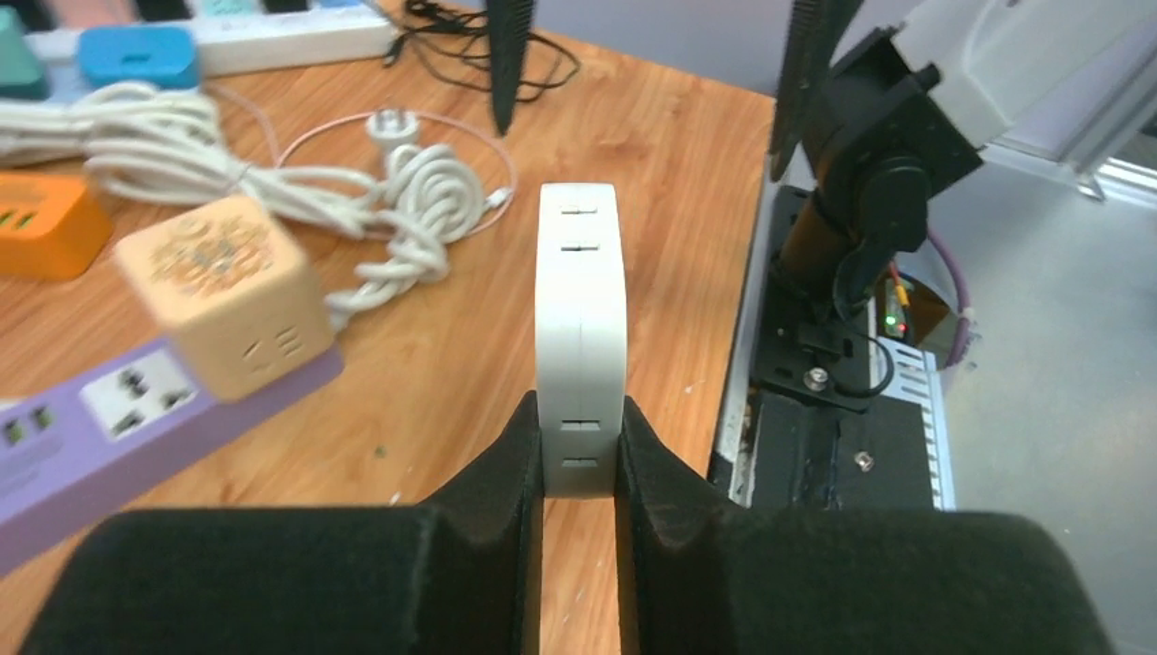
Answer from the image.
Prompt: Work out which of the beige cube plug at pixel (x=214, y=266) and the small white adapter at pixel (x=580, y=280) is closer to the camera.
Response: small white adapter

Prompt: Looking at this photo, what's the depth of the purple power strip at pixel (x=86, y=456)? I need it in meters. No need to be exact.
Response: 0.23

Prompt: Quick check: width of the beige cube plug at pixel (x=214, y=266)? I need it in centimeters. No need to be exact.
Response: 6

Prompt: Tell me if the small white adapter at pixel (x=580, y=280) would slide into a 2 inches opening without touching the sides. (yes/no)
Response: Yes.

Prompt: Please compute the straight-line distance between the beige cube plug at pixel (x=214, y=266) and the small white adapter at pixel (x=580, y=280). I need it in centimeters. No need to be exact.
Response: 18

